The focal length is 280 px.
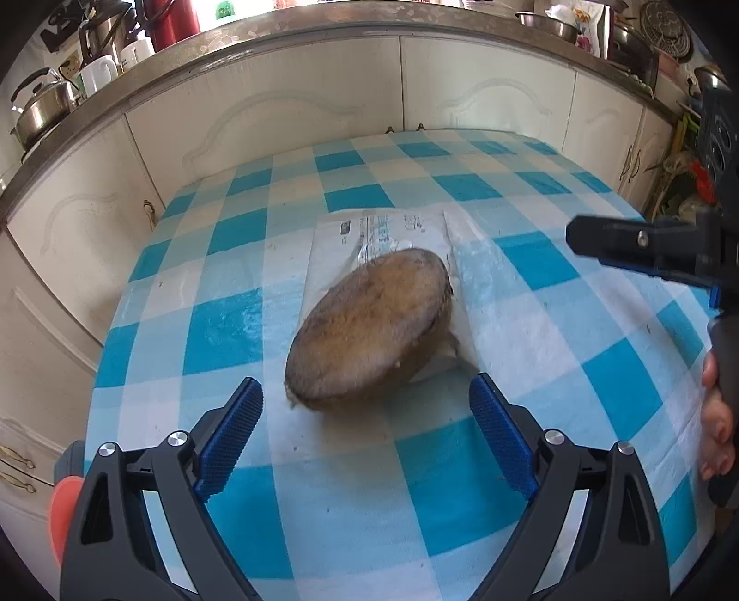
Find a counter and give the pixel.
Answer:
(208,46)

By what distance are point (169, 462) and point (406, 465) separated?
0.091 meters

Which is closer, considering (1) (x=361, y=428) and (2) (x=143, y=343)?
(1) (x=361, y=428)

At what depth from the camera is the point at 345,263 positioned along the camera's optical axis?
0.551 feet

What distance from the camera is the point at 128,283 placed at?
0.671 ft

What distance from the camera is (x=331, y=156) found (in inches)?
12.72

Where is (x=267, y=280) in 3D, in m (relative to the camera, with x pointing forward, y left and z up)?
(0.184, 0.066, 0.015)

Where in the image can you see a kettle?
(42, 107)

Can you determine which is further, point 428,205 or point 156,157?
point 156,157

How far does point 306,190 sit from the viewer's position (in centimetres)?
26.6

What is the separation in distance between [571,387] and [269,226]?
247 millimetres

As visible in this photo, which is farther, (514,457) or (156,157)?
(156,157)

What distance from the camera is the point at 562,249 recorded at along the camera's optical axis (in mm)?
184

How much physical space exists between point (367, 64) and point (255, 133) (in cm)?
18.5

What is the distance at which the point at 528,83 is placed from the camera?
33.4 centimetres

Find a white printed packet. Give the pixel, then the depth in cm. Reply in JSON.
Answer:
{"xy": [388, 236], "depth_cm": 18.0}

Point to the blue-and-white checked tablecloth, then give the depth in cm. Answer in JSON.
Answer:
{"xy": [222, 324], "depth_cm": 16.2}

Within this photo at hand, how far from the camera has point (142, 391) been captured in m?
0.132

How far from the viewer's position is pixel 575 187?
256mm

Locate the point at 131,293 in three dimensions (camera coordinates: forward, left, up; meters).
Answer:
(0.193, 0.214, 0.008)

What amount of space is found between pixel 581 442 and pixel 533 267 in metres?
0.122
